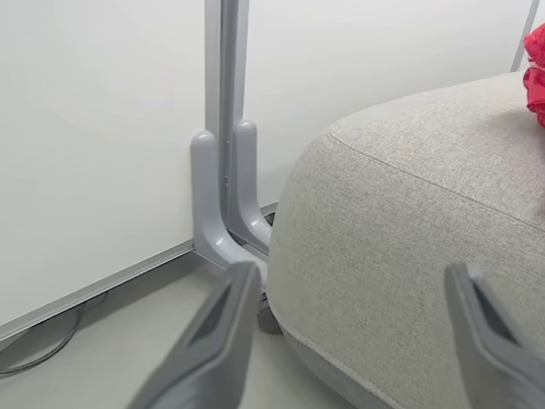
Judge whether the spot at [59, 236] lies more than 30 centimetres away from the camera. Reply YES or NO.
YES
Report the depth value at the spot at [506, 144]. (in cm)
roughly 41.3 centimetres
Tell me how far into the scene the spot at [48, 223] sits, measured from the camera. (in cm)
roughly 58.8 centimetres
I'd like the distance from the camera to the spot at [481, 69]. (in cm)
roughly 125.0 centimetres
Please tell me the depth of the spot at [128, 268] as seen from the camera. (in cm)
roughly 69.6 centimetres
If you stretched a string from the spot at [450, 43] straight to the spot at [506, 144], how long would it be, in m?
roughly 0.756 metres
